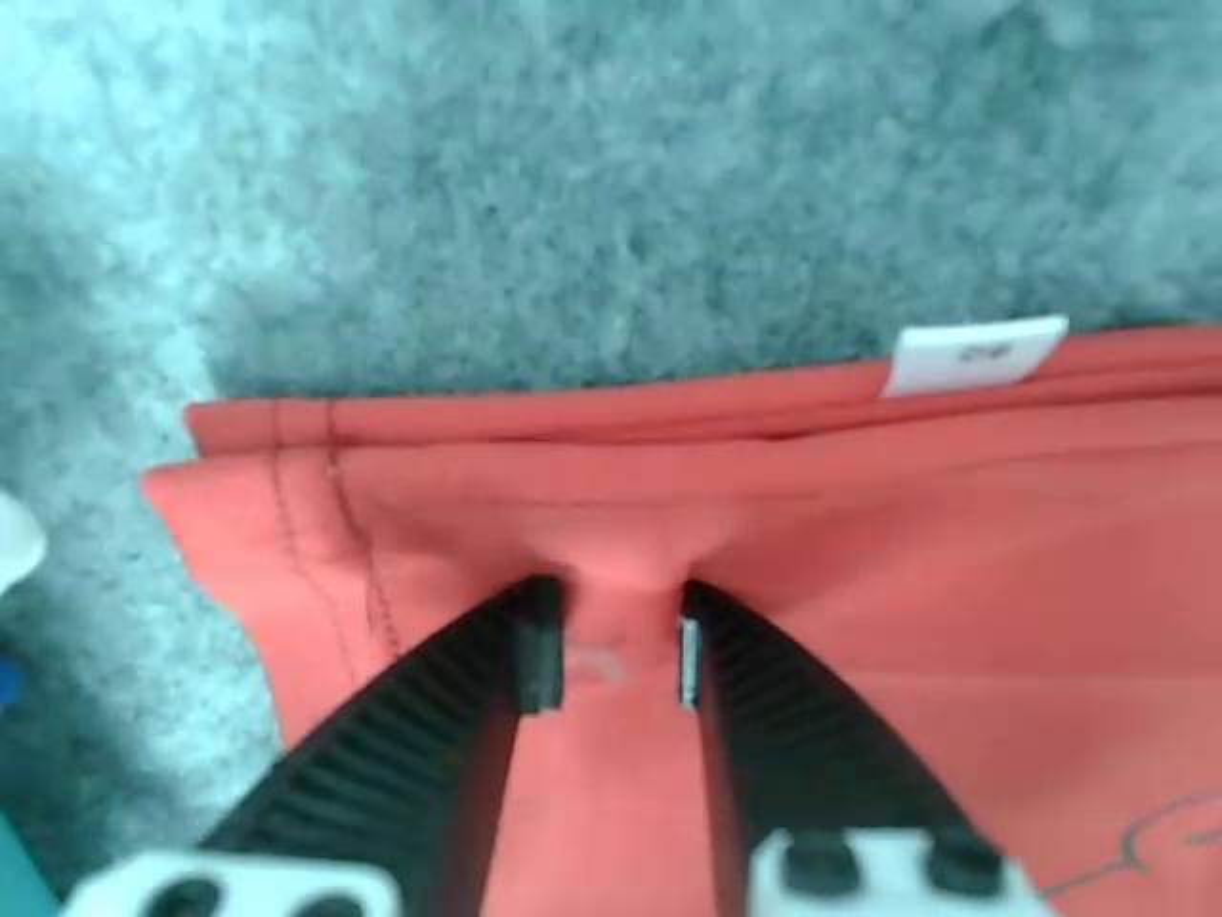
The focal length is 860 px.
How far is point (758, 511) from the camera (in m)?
0.118
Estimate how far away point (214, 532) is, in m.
0.113
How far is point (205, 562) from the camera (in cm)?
11.6
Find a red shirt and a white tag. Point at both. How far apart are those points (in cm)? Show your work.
Red shirt: pixel (917, 535), depth ~ 11.9 cm
White tag: pixel (978, 354), depth ~ 10.8 cm
Gap across the image ~ 2.4 cm
Depth gap = 11.9 - 10.8 = 1.1 cm
Straight-line distance = sqrt(gap across the image**2 + depth gap**2) = sqrt(2.4**2 + 1.1**2) = 2.6 cm
